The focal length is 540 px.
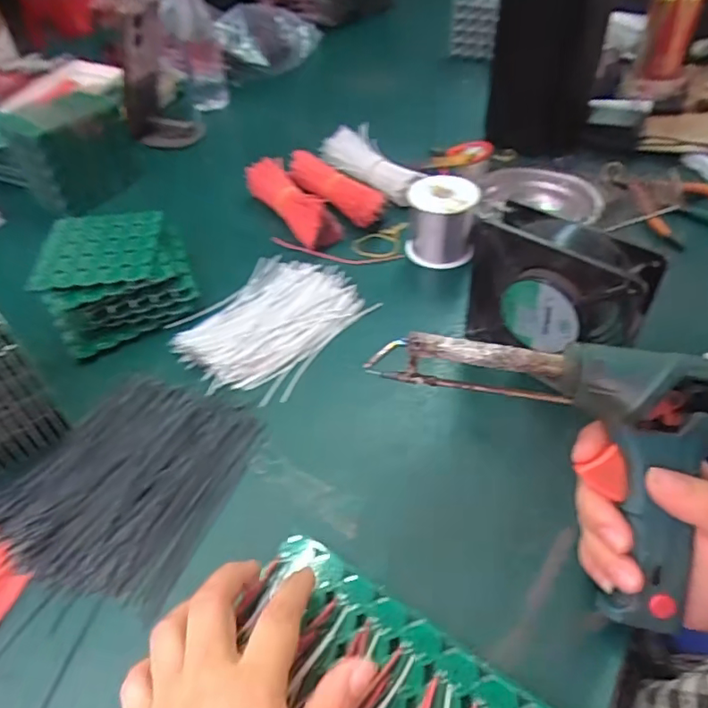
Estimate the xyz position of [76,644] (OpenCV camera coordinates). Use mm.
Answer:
(-156, 164, 304)

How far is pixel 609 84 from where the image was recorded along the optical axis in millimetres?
810

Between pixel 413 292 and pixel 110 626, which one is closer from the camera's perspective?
pixel 110 626

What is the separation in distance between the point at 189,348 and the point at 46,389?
0.112 metres

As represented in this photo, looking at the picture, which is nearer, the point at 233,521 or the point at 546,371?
the point at 546,371

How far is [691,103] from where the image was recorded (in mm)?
718

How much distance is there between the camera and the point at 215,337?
18.11 inches

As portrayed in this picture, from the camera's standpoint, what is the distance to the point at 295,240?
0.586 m

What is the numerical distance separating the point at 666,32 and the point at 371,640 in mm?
768

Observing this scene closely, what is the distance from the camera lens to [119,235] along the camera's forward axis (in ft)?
1.655

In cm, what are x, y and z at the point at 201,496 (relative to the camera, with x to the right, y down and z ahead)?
(-10.4, 9.7, 36.8)

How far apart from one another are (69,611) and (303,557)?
5.51 inches

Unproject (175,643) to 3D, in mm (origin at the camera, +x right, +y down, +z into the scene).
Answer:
(-84, 137, 255)

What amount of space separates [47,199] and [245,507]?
19.76 inches

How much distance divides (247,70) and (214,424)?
735 mm

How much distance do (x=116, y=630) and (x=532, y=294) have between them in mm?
337

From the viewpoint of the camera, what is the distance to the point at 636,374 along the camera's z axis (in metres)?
0.264

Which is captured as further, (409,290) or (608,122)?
(608,122)

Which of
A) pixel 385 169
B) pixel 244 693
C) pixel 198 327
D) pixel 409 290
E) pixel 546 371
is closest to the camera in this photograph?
pixel 244 693

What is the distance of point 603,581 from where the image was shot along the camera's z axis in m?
0.284

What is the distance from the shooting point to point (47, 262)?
47.2cm

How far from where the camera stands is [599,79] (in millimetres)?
789

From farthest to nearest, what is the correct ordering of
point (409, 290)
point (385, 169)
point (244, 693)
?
point (385, 169)
point (409, 290)
point (244, 693)
